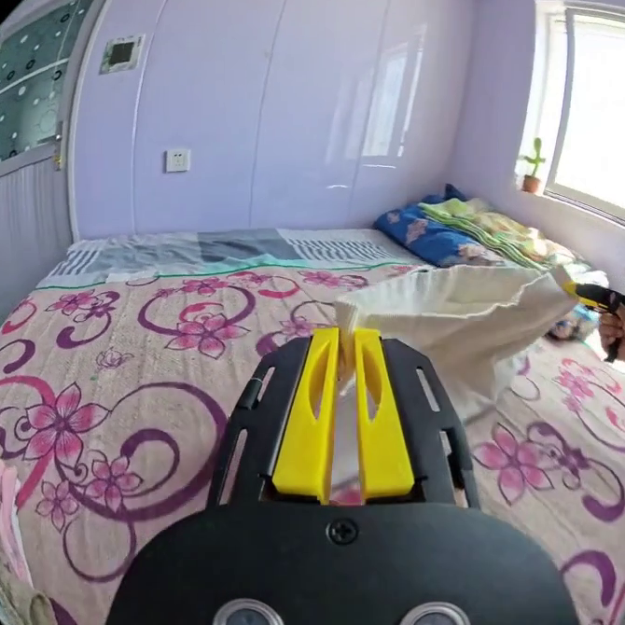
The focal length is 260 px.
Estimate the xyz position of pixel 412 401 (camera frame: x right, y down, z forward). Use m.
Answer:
(0.032, 0.029, 0.078)

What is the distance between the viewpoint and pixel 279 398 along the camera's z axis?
8.5 centimetres

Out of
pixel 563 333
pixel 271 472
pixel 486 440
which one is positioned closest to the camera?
pixel 271 472

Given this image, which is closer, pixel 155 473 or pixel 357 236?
pixel 155 473

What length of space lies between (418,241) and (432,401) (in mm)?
1190

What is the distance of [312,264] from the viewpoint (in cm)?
87.2

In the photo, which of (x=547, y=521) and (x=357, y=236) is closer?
(x=547, y=521)

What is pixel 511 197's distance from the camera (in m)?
1.15

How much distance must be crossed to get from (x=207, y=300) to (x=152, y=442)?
0.36 m

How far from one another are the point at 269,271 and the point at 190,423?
0.51 metres

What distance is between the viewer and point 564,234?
0.90 meters

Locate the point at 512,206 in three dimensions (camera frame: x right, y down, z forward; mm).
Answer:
(1116, -634, 1150)

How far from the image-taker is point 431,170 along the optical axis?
1462 mm

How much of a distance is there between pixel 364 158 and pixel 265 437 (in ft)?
5.03

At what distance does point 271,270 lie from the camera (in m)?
0.74

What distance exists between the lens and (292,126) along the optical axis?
1089 mm

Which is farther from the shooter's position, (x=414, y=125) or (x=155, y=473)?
(x=414, y=125)

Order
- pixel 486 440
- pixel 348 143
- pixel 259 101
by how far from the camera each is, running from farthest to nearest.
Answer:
pixel 348 143 → pixel 259 101 → pixel 486 440

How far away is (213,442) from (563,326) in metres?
0.91

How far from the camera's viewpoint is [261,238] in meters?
1.08

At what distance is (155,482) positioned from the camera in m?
0.22

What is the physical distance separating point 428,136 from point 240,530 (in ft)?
6.18

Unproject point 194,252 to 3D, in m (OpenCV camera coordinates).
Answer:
(-0.417, -0.212, 0.872)
